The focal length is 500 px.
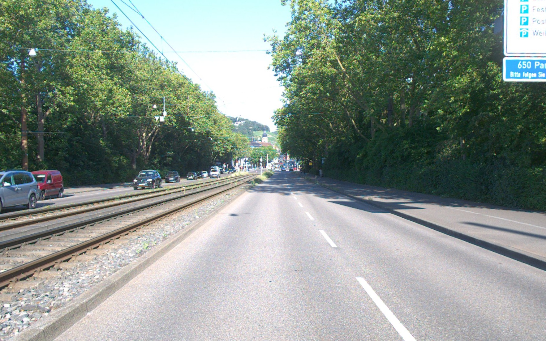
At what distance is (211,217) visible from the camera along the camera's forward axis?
52.6 ft

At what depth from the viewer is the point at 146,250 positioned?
8710mm

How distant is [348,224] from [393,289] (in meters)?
8.03

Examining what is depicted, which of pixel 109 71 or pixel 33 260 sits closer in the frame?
pixel 33 260

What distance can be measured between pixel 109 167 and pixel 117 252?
55338 millimetres

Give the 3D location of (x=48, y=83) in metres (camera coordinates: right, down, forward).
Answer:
(-15.05, -5.59, 33.97)

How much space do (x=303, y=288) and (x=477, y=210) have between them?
12092 millimetres

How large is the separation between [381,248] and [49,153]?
144ft

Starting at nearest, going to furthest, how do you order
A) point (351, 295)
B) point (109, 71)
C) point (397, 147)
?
point (351, 295) < point (397, 147) < point (109, 71)

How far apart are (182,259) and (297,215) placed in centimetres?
915

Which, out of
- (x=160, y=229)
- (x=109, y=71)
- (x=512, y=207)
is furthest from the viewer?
(x=109, y=71)

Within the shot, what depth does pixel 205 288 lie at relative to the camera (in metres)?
6.63

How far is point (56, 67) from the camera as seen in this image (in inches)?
1485

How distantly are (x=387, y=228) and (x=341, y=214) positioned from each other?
14.7 ft

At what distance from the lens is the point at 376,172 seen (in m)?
44.9

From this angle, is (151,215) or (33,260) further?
(151,215)

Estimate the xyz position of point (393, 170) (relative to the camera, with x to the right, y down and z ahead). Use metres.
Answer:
(9.30, 0.03, 38.23)

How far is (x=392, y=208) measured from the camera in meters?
19.5

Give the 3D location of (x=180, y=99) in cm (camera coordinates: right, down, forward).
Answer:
(-1399, -1028, 7625)

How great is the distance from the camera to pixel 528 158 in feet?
58.0

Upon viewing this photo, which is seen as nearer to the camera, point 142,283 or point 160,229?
point 142,283

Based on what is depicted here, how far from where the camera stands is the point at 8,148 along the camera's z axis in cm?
4416

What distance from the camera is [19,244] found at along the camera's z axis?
972cm
